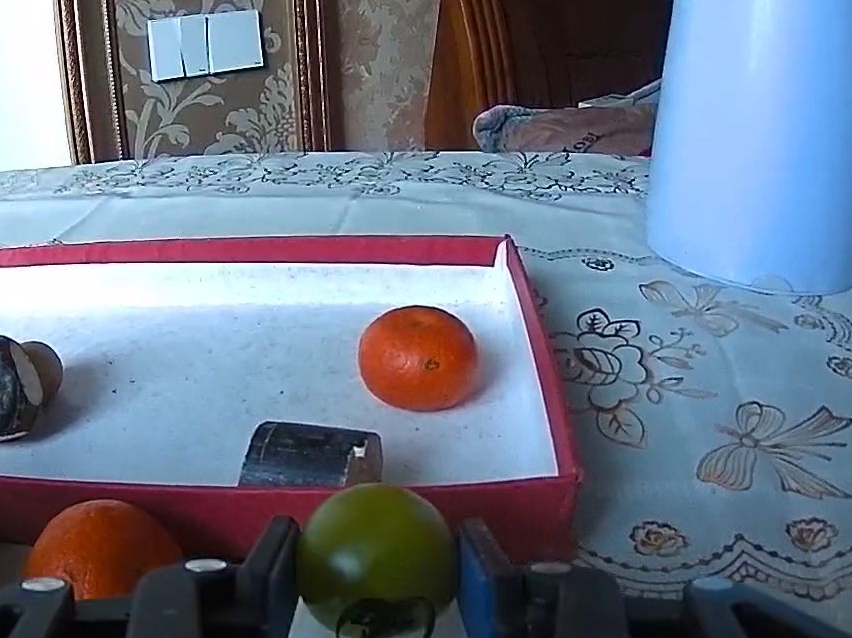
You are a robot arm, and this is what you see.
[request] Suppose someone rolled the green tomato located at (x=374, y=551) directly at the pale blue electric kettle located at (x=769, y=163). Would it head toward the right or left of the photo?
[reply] right
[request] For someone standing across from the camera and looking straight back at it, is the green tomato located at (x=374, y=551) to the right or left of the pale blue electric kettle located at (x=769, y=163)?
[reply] right
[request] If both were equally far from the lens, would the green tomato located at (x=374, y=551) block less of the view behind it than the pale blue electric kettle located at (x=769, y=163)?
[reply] yes
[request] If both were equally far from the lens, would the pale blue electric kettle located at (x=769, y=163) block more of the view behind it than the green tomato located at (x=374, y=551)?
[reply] yes
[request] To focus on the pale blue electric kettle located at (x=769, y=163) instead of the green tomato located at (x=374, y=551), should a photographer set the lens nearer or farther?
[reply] farther
